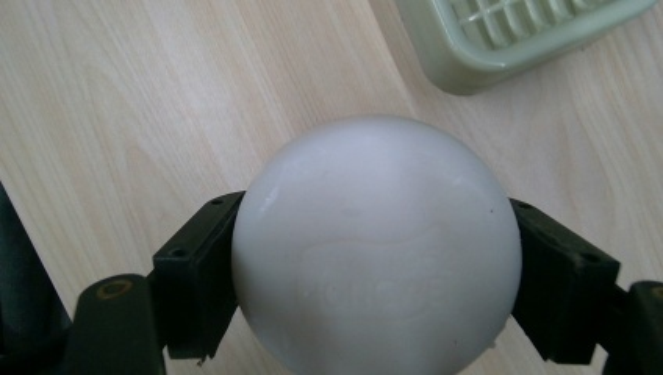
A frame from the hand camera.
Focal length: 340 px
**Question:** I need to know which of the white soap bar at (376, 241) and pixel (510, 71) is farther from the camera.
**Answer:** pixel (510, 71)

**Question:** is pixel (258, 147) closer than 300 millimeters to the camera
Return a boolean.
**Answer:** true

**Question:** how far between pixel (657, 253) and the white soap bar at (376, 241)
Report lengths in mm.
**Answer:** 166

